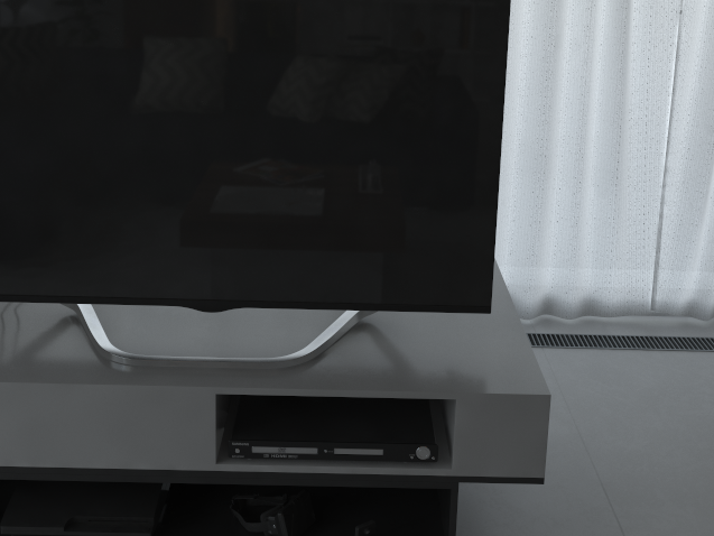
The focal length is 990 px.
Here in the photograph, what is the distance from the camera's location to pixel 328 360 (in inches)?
85.5

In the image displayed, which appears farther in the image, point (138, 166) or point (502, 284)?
point (502, 284)

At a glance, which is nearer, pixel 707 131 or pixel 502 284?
pixel 502 284

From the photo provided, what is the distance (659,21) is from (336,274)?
1758 mm

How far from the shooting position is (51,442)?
6.84ft

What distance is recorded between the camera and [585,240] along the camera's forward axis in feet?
11.8

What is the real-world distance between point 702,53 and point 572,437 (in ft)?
4.67

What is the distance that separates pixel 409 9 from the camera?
6.49 feet

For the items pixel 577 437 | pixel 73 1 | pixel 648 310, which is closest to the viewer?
pixel 73 1

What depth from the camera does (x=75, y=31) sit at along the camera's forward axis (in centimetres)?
199

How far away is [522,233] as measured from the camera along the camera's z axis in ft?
11.7

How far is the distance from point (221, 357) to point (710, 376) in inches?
72.0

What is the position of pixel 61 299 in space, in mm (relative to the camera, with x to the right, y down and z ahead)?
(-645, 67, 2191)

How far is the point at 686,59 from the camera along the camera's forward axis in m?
3.34

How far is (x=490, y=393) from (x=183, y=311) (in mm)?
774

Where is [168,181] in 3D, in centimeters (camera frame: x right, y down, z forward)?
(-40, -18, 210)

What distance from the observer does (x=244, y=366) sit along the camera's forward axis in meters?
2.12

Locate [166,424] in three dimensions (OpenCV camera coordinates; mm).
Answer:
(-386, 312, 2072)

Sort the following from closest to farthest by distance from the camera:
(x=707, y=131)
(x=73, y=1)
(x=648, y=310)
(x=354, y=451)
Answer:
(x=73, y=1) → (x=354, y=451) → (x=707, y=131) → (x=648, y=310)

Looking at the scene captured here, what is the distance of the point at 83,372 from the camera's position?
208 centimetres

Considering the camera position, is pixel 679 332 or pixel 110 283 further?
pixel 679 332

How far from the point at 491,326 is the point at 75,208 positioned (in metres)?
0.98

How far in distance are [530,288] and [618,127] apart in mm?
657
